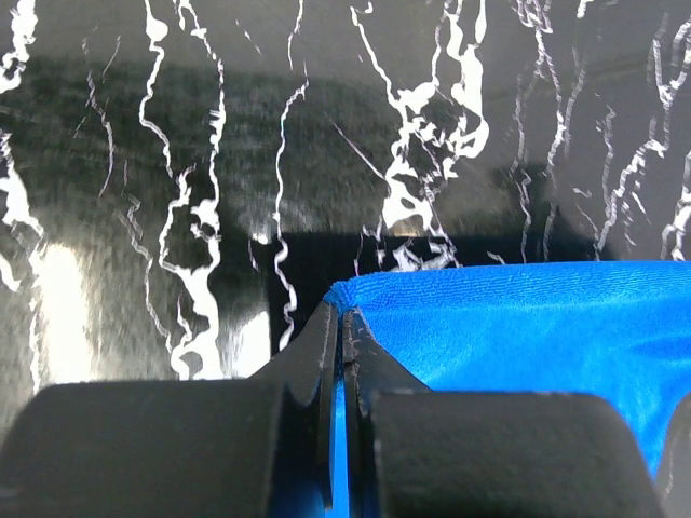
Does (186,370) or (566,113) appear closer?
(186,370)

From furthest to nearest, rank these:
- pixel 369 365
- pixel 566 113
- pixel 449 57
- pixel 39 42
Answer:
pixel 566 113, pixel 449 57, pixel 39 42, pixel 369 365

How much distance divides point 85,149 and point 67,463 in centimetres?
15.4

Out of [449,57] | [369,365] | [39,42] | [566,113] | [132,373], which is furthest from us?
[566,113]

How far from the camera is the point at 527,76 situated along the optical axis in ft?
0.715

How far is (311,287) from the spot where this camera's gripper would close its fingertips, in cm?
5.0

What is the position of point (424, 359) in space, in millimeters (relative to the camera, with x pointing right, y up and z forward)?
(37, -46, 201)

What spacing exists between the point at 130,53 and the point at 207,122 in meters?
0.035

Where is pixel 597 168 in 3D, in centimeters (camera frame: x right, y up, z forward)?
(15.0, 5.6, 24.9)

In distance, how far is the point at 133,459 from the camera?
0.031 meters

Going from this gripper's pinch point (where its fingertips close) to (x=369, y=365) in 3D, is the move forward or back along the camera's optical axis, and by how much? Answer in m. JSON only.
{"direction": "back", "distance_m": 0.059}

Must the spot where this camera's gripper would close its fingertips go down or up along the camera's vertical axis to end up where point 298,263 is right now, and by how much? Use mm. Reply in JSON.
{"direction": "up", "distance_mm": 19}

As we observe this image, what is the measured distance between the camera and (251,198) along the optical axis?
0.178m

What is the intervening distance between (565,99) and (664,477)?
325mm

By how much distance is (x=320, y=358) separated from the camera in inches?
3.67

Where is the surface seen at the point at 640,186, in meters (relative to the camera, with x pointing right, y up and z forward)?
(0.188, 0.049, 0.266)

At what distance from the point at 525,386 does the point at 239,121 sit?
8.49 inches

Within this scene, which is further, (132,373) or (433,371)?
(433,371)

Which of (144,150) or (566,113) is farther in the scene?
(566,113)

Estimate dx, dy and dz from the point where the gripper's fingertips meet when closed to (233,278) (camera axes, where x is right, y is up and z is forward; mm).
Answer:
(-47, 12, 33)

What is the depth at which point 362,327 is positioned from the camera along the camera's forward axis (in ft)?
0.385

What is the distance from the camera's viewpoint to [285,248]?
18.8 cm

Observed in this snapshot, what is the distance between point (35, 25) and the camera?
0.141 m

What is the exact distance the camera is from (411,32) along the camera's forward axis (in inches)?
7.49

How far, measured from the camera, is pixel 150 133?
159 mm

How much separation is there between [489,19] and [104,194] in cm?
19.2
